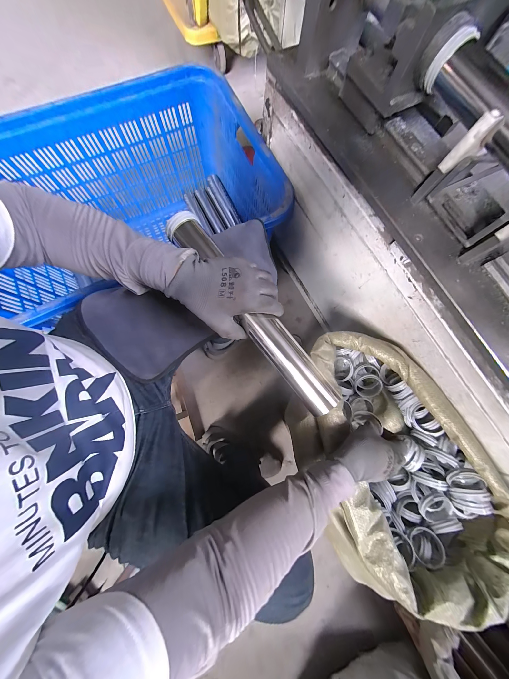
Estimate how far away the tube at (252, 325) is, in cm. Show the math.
Opposite edges: (171, 215), (331, 410)
Real size ≈ 39.4 cm
Size in pixels = sqrt((331 - 171)^2 + (410 - 215)^2) = 252 px
Focal length ≈ 220 px
Depth = focal length * real size / size in pixels = 220 * 39.4 / 252 = 34.4 cm
